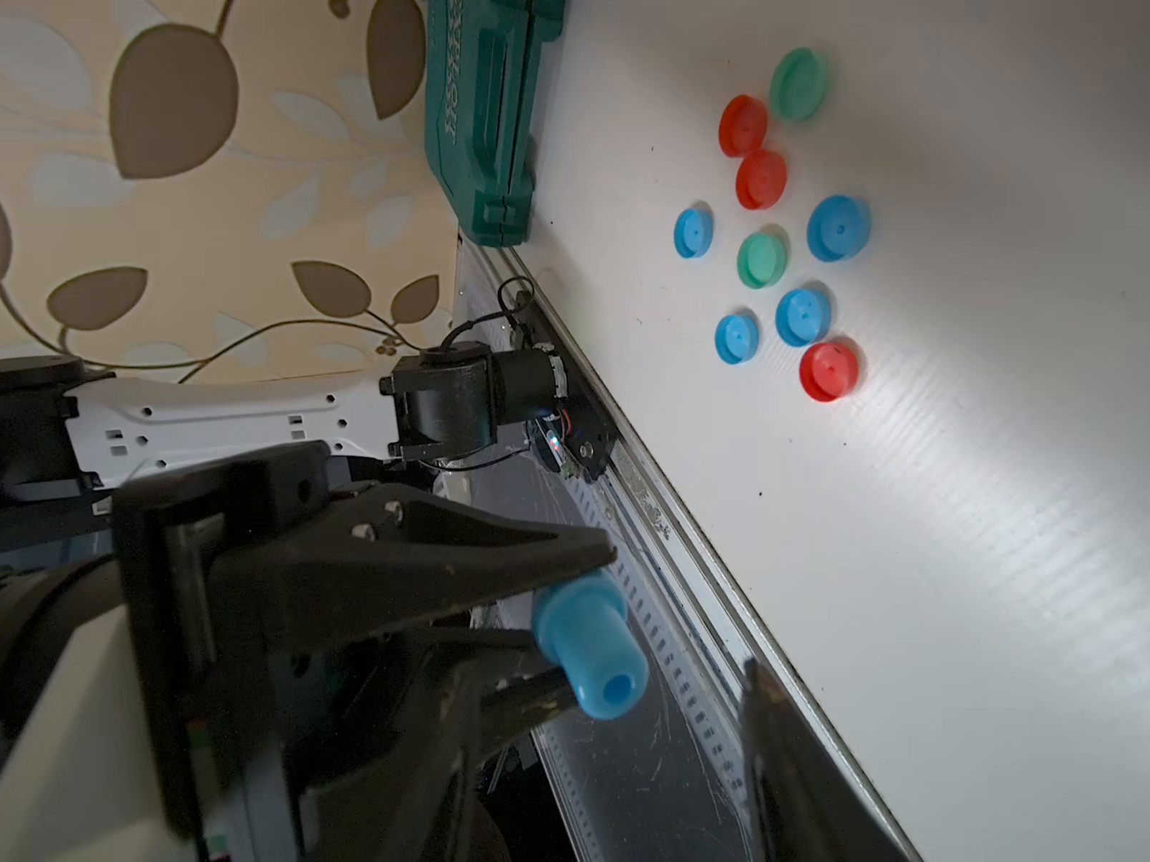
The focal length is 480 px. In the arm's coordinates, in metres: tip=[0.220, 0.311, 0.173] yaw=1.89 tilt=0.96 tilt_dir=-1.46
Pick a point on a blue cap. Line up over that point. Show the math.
Blue cap: at (838, 225)
Going straight down, the gripper lands at: (964, 487)
Gap right in the image ~ -0.063 m
Gap up in the image ~ 0.092 m
Image right, in the arm's axes = (cos(yaw), sin(yaw)) = (cos(1.89), sin(1.89)) = (-0.314, 0.949)
Image up, in the arm's axes = (-sin(yaw), cos(yaw)) = (-0.949, -0.314)
Move = gap right * image right + gap up * image up = -0.063 * (-0.314, 0.949) + 0.092 * (-0.949, -0.314) = (-0.068, -0.089) m
Target = tip + move = (0.220, 0.311) + (-0.068, -0.089) = (0.152, 0.222) m
Length of the move = sqrt((-0.068)**2 + (-0.089)**2) = 0.112 m
Already lined up (within 0.02 m)? 0.112 >= 0.02, so no
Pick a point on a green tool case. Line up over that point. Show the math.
Green tool case: at (489, 37)
Going straight down, the gripper lands at: (964, 487)
Gap right in the image ~ -0.344 m
Gap up in the image ~ 0.232 m
Image right, in the arm's axes = (cos(yaw), sin(yaw)) = (cos(1.89), sin(1.89)) = (-0.314, 0.949)
Image up, in the arm's axes = (-sin(yaw), cos(yaw)) = (-0.949, -0.314)
Move = gap right * image right + gap up * image up = -0.344 * (-0.314, 0.949) + 0.232 * (-0.949, -0.314) = (-0.112, -0.399) m
Target = tip + move = (0.220, 0.311) + (-0.112, -0.399) = (0.108, -0.088) m
Length of the move = sqrt((-0.112)**2 + (-0.399)**2) = 0.414 m
Already lined up (within 0.02 m)? 0.414 >= 0.02, so no
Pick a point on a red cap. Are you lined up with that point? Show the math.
Red cap: at (742, 118)
Going straight down, the gripper lands at: (964, 487)
Gap right in the image ~ -0.120 m
Gap up in the image ~ 0.141 m
Image right, in the arm's axes = (cos(yaw), sin(yaw)) = (cos(1.89), sin(1.89)) = (-0.314, 0.949)
Image up, in the arm's axes = (-sin(yaw), cos(yaw)) = (-0.949, -0.314)
Move = gap right * image right + gap up * image up = -0.120 * (-0.314, 0.949) + 0.141 * (-0.949, -0.314) = (-0.096, -0.158) m
Target = tip + move = (0.220, 0.311) + (-0.096, -0.158) = (0.124, 0.153) m
Length of the move = sqrt((-0.096)**2 + (-0.158)**2) = 0.185 m
Lined up (within 0.02 m)? 0.185 >= 0.02, so no
